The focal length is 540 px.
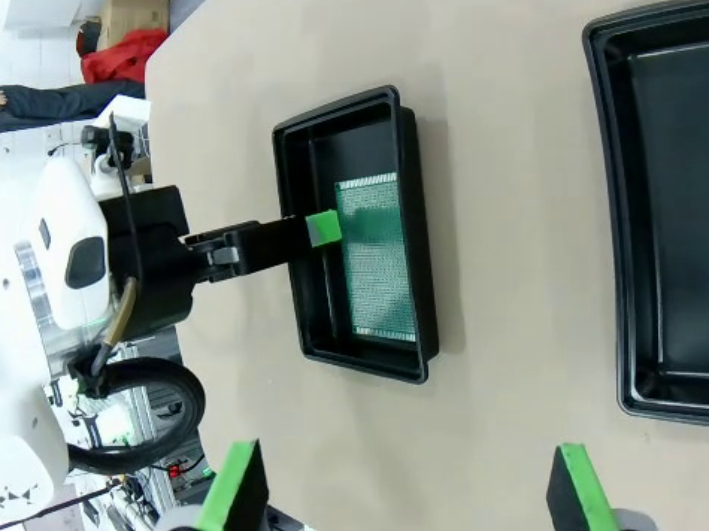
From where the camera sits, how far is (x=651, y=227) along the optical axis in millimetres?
232

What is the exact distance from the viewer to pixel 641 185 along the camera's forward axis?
0.227 metres

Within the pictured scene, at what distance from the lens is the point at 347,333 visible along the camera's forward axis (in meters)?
0.427

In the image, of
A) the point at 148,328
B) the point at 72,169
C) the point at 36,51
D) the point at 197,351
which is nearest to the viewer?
the point at 72,169

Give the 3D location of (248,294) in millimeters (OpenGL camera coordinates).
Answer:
(-109, -29, -542)

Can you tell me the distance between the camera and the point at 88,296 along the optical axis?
264 millimetres

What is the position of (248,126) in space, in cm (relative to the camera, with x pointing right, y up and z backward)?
(-10.3, 13.4, -49.6)

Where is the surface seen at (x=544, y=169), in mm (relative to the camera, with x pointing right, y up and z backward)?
(104, 54, -279)

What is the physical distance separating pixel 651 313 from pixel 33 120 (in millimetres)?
2922

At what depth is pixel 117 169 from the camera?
0.283 meters

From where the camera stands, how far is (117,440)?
1.548m

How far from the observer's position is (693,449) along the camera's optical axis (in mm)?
228

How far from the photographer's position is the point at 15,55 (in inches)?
104.22

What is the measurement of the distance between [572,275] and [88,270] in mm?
259

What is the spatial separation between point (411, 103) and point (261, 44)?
0.649 feet

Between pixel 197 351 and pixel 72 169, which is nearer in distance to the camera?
pixel 72 169

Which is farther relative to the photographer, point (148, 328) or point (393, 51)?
point (393, 51)

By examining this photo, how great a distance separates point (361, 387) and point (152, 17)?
9.027 feet

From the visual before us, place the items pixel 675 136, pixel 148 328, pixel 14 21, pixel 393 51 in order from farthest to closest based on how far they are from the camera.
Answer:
pixel 14 21 > pixel 393 51 > pixel 148 328 > pixel 675 136

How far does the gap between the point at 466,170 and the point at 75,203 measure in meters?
0.224

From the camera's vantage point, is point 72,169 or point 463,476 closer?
point 72,169

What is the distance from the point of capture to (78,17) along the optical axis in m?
2.702
